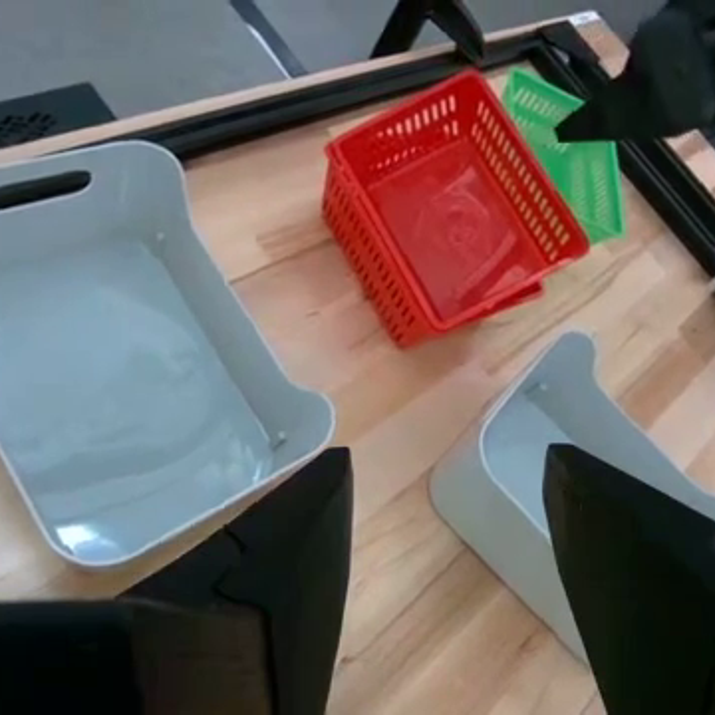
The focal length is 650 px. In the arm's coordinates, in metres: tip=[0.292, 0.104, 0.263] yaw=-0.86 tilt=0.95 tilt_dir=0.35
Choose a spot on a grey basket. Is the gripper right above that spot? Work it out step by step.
Grey basket: pixel (106, 358)
Where the gripper would land: (177, 642)
Offset right in the image ≈ -0.063 m
Offset up in the image ≈ 0.146 m
Image right, in the arm's axes = (cos(yaw), sin(yaw)) = (cos(-0.86), sin(-0.86)) = (0.652, -0.758)
Image up, in the arm's axes = (-sin(yaw), cos(yaw)) = (0.758, 0.652)
Move = offset right * image right + offset up * image up = -0.063 * (0.652, -0.758) + 0.146 * (0.758, 0.652) = (0.070, 0.143) m
Target = tip + move = (0.292, 0.104) + (0.070, 0.143) = (0.362, 0.247) m
Distance to move = sqrt(0.070^2 + 0.143^2) = 0.159 m
Lined up (within 0.02 m)? 0.159 >= 0.02, so no
